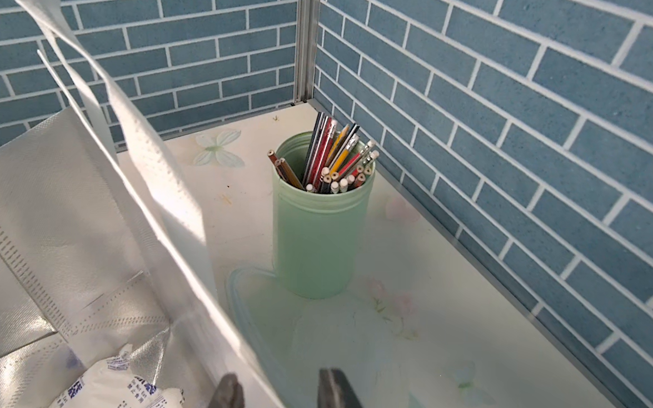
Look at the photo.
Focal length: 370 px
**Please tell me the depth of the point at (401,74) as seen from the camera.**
572 mm

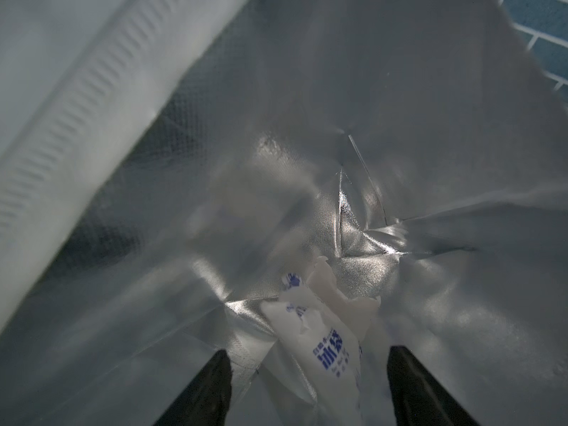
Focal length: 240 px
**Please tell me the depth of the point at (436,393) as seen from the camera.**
63 mm

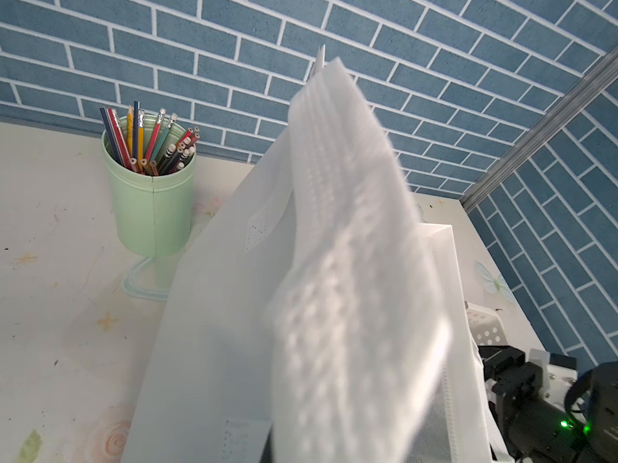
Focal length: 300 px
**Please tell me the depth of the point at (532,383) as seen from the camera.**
324 mm

